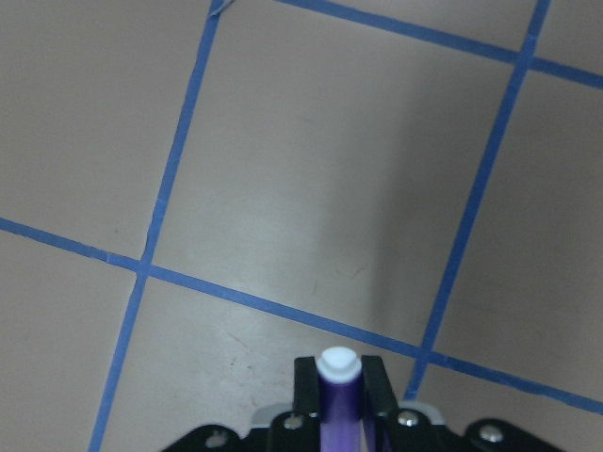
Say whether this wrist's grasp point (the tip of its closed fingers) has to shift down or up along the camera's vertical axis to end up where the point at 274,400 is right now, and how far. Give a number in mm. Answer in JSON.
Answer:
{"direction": "down", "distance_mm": 87}

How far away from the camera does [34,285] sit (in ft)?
1.23

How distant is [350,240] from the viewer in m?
0.35

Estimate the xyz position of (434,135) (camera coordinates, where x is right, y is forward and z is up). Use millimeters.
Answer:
(102, 342, 73)

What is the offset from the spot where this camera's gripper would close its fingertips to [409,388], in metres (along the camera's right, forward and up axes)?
(0.074, 0.197, -0.074)

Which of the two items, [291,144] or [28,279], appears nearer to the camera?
[291,144]

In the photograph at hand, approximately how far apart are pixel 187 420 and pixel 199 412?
1.3 centimetres

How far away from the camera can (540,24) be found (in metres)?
0.33

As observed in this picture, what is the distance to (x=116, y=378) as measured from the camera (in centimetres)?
37.5

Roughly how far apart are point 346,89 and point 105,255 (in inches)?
9.52

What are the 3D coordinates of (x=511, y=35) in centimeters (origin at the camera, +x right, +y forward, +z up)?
(15.8, 33.3, 14.7)

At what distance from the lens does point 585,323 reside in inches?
13.54

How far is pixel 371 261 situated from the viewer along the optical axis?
0.35 m

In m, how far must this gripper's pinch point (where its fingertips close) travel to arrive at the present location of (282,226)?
0.21

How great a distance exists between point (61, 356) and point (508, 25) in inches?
17.87

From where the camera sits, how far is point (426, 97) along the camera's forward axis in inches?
13.41

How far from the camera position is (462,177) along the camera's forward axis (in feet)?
1.12

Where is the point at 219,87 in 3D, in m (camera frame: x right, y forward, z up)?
(-0.068, 0.352, 0.113)

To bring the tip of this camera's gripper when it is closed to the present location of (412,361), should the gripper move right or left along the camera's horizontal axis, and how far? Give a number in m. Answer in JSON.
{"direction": "right", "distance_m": 0.076}

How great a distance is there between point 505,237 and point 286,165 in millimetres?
182

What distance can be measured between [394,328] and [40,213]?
0.31 metres

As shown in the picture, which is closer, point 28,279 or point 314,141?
point 314,141

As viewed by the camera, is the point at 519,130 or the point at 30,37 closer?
the point at 519,130

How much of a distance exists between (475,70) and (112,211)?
1.026ft

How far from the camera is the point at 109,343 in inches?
14.70
